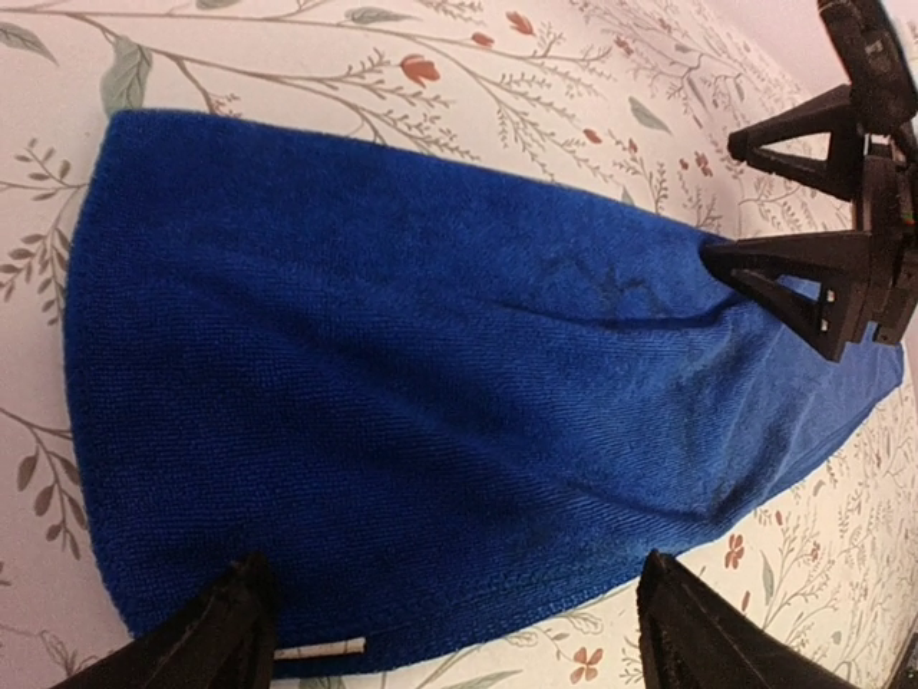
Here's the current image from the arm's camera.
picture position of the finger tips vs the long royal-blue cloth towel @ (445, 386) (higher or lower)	lower
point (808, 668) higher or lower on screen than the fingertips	lower
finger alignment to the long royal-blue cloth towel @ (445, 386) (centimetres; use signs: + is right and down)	[-0.3, -2.3]
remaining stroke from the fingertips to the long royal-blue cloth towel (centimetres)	4.4
